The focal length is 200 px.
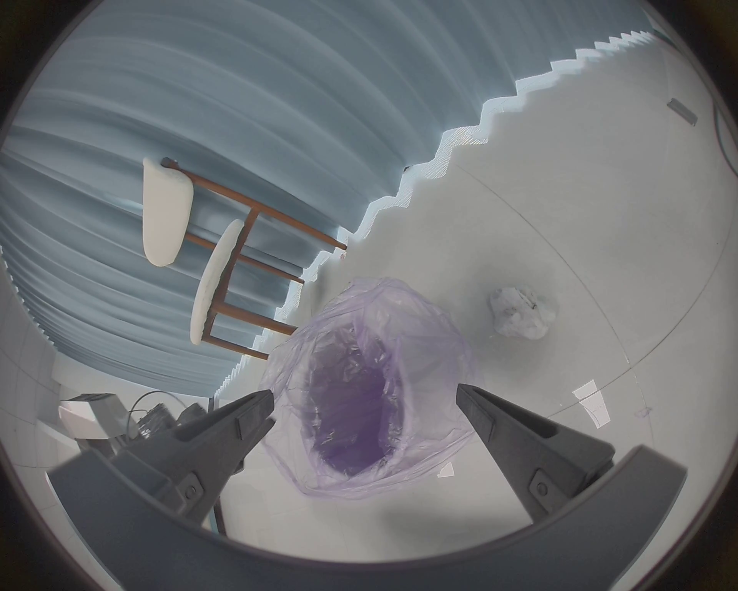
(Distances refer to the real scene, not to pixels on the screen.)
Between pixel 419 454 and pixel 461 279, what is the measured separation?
36.4cm

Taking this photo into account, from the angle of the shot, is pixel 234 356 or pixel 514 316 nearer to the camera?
pixel 514 316

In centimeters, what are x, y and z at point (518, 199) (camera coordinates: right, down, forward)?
(35.0, -22.6, 36.8)

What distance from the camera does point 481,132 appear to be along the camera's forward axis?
484mm

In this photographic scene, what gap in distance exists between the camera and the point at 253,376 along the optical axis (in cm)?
119.7

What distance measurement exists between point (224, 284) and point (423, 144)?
718mm

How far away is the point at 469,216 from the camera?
17.97 inches

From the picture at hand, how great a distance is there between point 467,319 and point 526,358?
0.462 feet

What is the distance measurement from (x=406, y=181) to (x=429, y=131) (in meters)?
0.207

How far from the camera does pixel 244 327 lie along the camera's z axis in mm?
1128

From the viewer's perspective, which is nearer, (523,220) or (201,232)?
(523,220)

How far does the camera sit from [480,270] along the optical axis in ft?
1.318

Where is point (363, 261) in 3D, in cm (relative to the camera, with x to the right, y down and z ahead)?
(-1.8, -12.4, 71.3)

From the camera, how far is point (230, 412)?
55mm

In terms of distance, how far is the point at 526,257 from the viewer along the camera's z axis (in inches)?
13.15

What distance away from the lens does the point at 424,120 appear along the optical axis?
19.17 inches

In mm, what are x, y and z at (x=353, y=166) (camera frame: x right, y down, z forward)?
(-47, -406, 560)

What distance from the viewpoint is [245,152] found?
44.8 cm

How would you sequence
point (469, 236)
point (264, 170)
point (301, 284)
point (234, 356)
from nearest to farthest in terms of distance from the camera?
point (469, 236)
point (264, 170)
point (301, 284)
point (234, 356)

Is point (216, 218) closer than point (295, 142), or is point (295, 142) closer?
point (295, 142)

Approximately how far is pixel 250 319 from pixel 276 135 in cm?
55.6

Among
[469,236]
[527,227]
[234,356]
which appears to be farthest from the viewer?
[234,356]

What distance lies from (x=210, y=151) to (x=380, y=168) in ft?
1.807
